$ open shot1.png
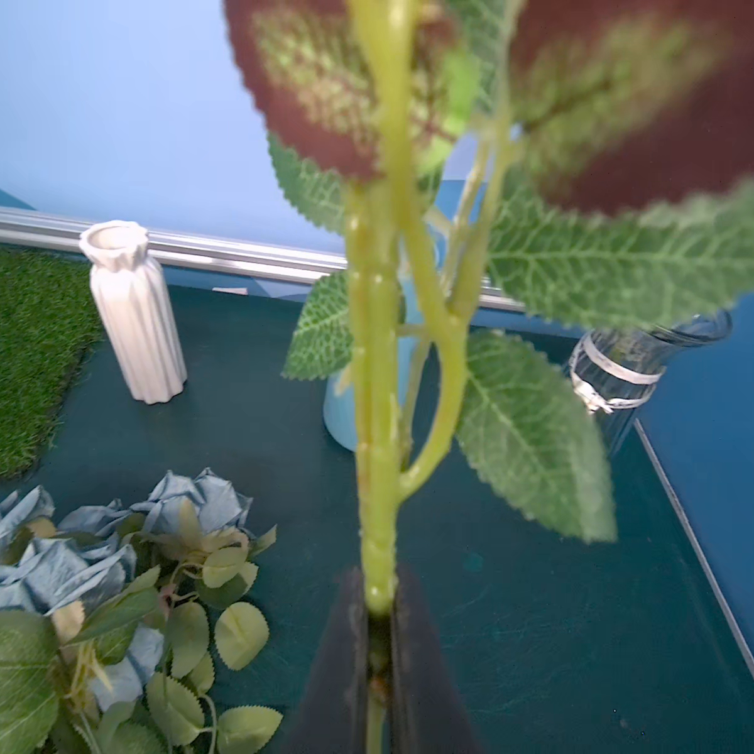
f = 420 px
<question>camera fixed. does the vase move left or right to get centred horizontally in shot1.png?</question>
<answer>Right</answer>
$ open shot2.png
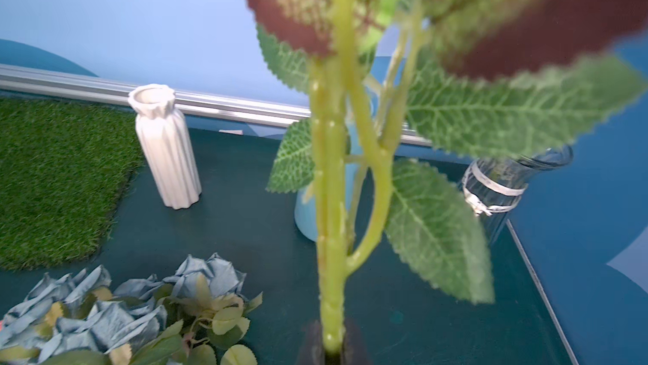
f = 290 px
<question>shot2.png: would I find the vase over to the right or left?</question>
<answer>Left</answer>
